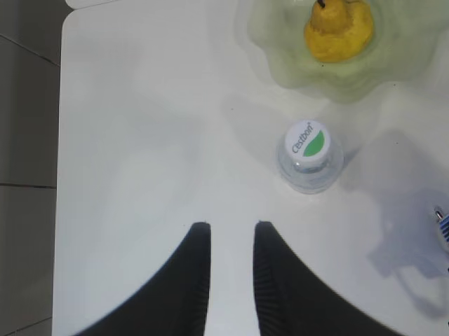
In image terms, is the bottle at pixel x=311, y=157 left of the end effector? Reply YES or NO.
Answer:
NO
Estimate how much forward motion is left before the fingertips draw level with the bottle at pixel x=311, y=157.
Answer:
12 cm
